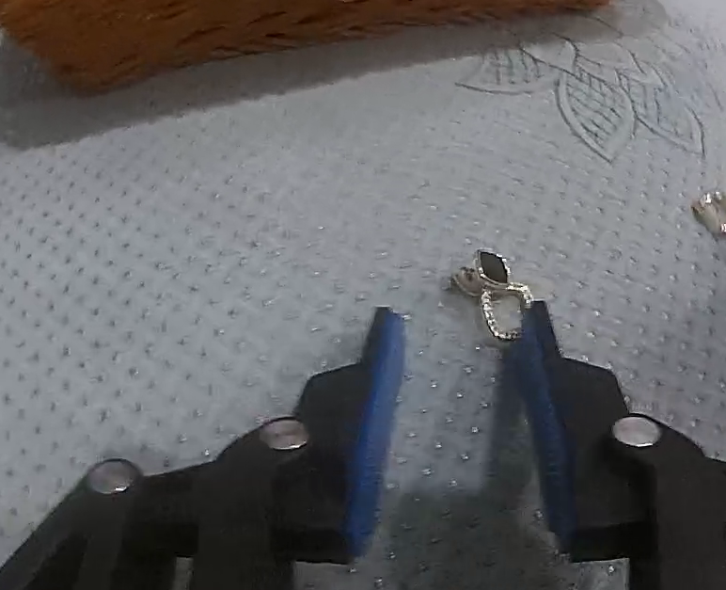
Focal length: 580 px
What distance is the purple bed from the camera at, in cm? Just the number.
not in the image

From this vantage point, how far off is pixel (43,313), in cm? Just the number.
13.4

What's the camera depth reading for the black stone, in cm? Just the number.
14.0

